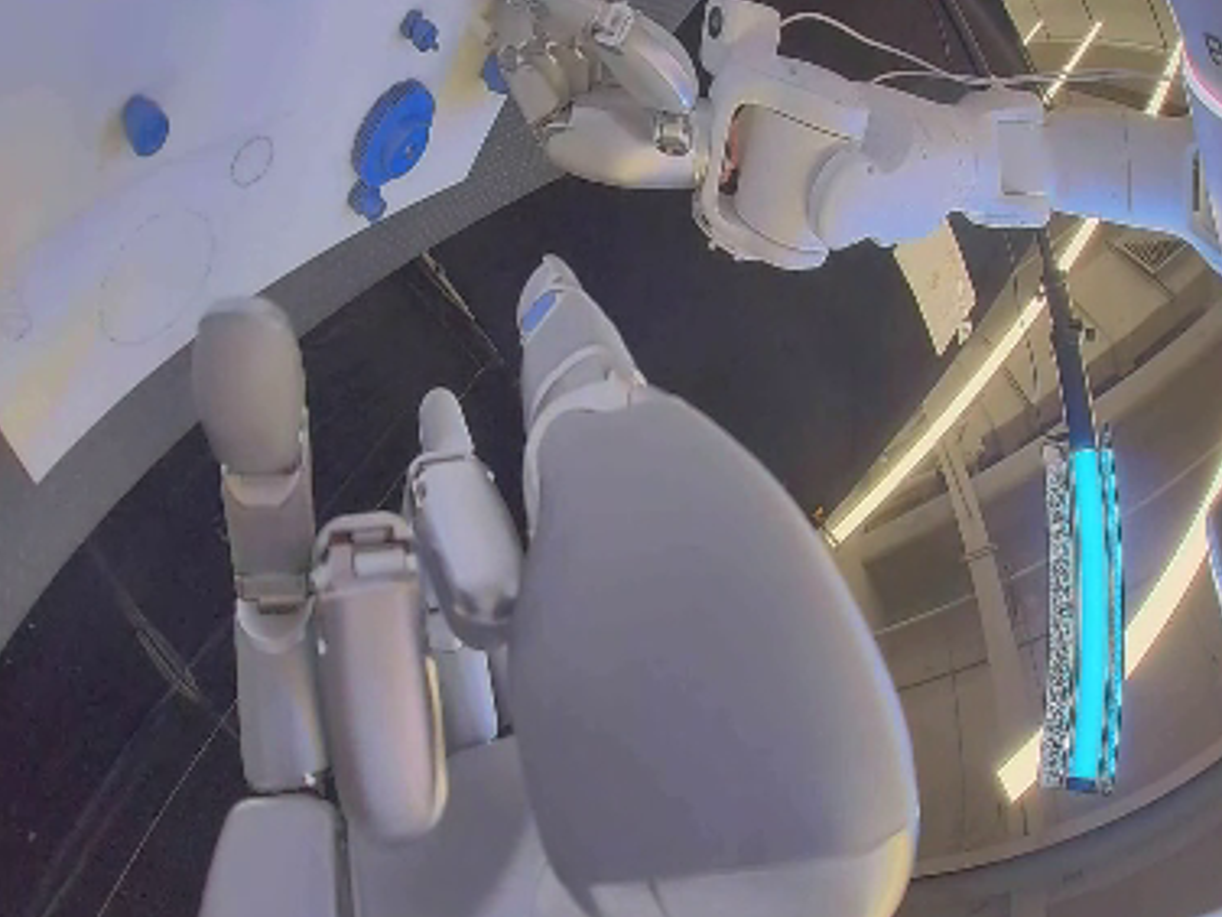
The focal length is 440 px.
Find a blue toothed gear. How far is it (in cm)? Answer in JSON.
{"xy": [394, 131], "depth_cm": 22.3}
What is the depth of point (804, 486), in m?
1.16
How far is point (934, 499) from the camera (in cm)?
226.6
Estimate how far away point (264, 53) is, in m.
0.12
